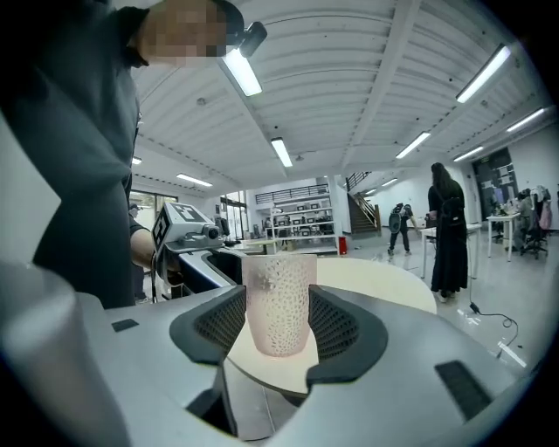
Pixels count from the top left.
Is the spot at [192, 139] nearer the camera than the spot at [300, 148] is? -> yes
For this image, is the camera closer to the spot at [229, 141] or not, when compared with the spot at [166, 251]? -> no
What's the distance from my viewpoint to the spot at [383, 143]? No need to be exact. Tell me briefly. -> From where the picture was taken, the spot at [383, 143] is about 2.7 metres away.
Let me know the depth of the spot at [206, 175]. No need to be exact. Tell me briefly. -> Looking through the camera, the spot at [206, 175] is about 3.6 metres away.
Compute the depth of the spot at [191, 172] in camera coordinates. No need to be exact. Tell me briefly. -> The estimated depth of the spot at [191, 172] from the camera is 3.4 metres.
